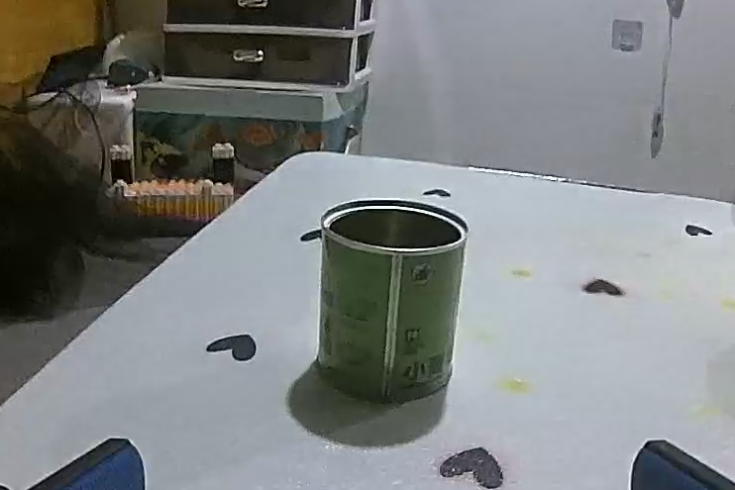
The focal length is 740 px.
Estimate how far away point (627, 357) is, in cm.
42.1
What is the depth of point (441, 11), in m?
1.278
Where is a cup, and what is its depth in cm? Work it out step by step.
Location: (391, 313)
Opposite edges: (387, 403), (395, 199)
Span in the image = √((395 − 387)² + (403 − 199)²) = 204 px
True span ≈ 10.5 cm
Distance from the camera = focal length × true span ÷ span in the image = 740 × 10.5 ÷ 204 = 38.1 cm
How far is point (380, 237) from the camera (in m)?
0.383
